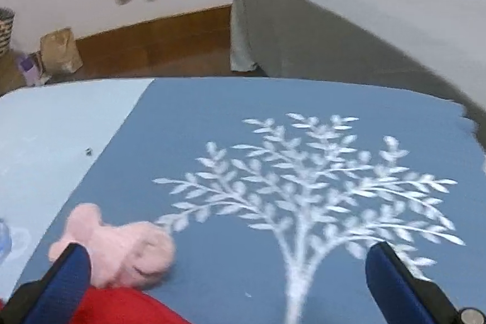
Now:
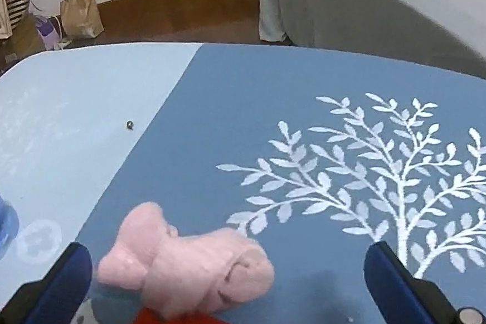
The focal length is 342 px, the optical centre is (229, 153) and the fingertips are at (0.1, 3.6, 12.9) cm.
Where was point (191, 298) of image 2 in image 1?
[111, 269]
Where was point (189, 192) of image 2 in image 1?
[129, 201]
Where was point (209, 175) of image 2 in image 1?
[146, 188]
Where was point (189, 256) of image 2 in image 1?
[111, 238]
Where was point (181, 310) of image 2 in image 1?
[105, 279]
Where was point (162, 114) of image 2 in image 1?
[114, 141]
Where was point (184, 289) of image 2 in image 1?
[106, 262]
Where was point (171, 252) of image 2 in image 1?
[99, 236]
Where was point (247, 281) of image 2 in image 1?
[153, 257]
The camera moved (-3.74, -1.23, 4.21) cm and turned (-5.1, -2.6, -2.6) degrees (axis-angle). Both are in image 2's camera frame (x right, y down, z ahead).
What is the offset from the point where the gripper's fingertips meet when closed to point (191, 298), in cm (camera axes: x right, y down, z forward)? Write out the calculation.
Match in image 1: (111, 269)
Lens distortion: large, but it has little effect on this depth
Corrected for the turn = (111, 269) rotated by (5.1, 2.6, 2.6) degrees = (127, 230)
Shift in y = 230 − 298 = -68 px
Pixels from centre = 230 − 153 = 77 px
Depth = (focal length × move down − pixels from centre × move ahead) / shift = (342 × (-1.23) − 77 × 4.21) / (-68) = (-420.66 − 324.17) / (-68) = -744.83 / (-68) = 11.0 cm
Right of the camera ≈ -1.3 cm
Down from the camera ≈ 5.0 cm
From the fingertips = (right, down, depth) − fingertips = (-1.3, 5.0, 11.0) − (0.1, 3.6, 12.9) = (-1.4, 1.4, -1.9) cm
Between the fingers? yes
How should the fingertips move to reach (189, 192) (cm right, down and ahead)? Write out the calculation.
Match in image 1: (129, 201)
Lens distortion: too large to triangulate
Depth ≈ 19.3 cm
Right of the camera = (x − centre x) × depth / focal length = (189 − 229) × 19.3 / 342 = -2.3 cm
Down from the camera = (y − centre y) × depth / focal length = (192 − 153) × 19.3 / 342 = 2.2 cm
From the fingertips = (right, down, depth) − fingertips = (-2.3, 2.2, 19.3) − (0.1, 3.6, 12.9) = (-2.4, -1.4, 6.4) cm
Between the fingers? no
